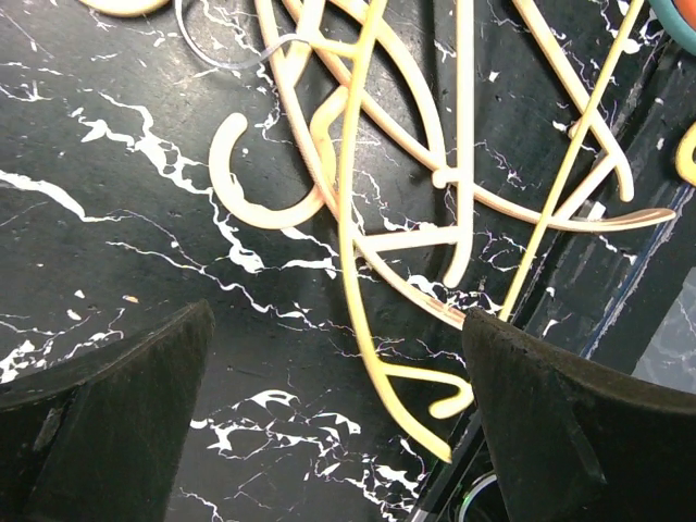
- Which is nearer in depth, pixel column 518, row 322 or pixel column 359, row 220?
- pixel column 359, row 220
- Compared with pixel column 170, row 59, is pixel column 174, row 330 closer to the camera? Write 1 for yes and 0 for no.
- 1
- What depth does the camera see pixel column 596, row 114 at?
- roughly 0.265 meters
